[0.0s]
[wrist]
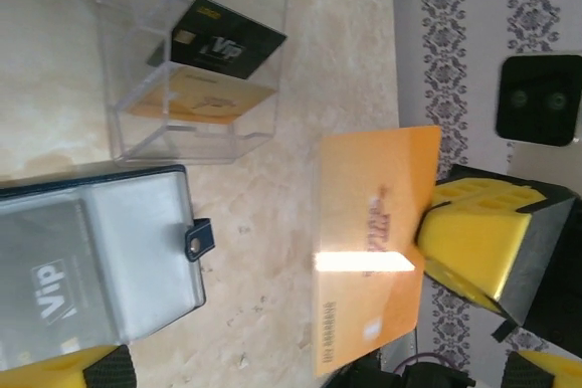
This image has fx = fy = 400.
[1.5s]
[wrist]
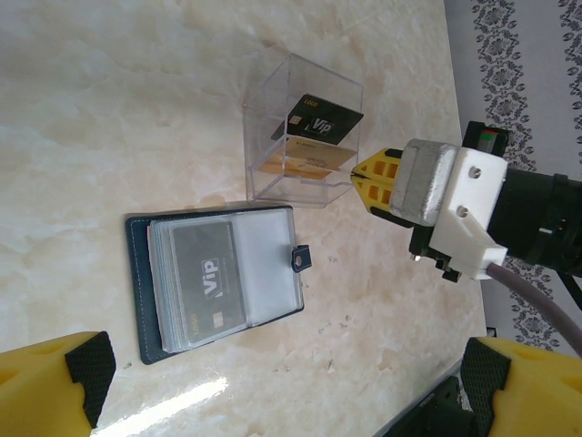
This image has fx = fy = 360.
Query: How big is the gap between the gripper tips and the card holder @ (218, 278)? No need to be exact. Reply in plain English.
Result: Close to 197 mm.
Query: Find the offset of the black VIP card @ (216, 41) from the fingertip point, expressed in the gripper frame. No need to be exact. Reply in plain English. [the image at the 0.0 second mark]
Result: The fingertips need to go 63 mm to the left, 66 mm up and 199 mm forward.
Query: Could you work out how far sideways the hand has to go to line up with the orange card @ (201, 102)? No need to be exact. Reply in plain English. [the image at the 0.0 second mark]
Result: Around 76 mm to the left.
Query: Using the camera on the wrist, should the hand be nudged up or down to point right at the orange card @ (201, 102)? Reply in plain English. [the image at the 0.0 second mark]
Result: Shift up.
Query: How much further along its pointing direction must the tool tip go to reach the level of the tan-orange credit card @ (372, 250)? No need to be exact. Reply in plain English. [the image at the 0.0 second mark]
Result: 50 mm or so.
